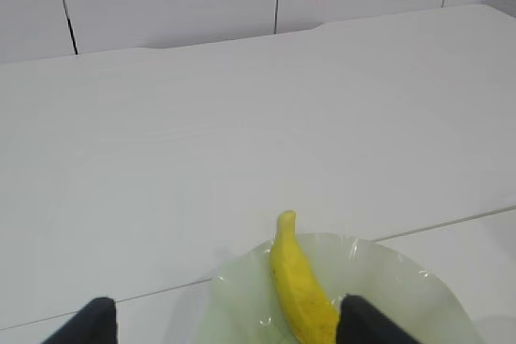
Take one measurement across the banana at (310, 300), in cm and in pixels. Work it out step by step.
True span ≈ 4.0 cm
Edges: (284, 312), (326, 293)
Span in pixels = √((326 − 284)² + (312 − 293)²) = 46 px
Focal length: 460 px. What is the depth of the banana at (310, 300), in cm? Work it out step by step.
Distance = focal length × true span ÷ span in pixels = 460 × 4.0 ÷ 46 = 40.0 cm
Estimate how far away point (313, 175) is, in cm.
59.6
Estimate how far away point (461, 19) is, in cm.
99.5
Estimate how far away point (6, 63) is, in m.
0.861
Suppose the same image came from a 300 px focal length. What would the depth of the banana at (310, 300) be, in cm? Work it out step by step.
Distance = focal length × true span ÷ span in pixels = 300 × 4.0 ÷ 46 = 26.1 cm
